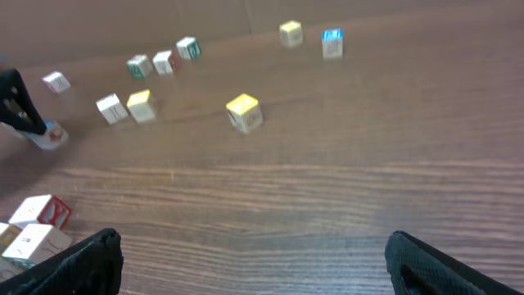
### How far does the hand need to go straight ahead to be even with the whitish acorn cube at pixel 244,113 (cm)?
Roughly 22 centimeters

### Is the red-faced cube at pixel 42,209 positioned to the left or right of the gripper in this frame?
Left

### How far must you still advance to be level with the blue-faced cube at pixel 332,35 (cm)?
Roughly 35 centimeters

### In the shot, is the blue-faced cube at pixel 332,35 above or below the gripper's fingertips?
Above

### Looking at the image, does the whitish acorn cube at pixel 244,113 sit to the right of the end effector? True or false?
False

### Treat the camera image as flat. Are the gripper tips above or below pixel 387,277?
Above

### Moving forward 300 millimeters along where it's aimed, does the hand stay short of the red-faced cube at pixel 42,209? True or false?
False

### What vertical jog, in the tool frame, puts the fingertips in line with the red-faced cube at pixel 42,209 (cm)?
Down 9 centimeters

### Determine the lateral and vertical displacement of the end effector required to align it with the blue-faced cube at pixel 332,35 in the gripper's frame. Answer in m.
Right 0.10 meters and up 0.06 meters

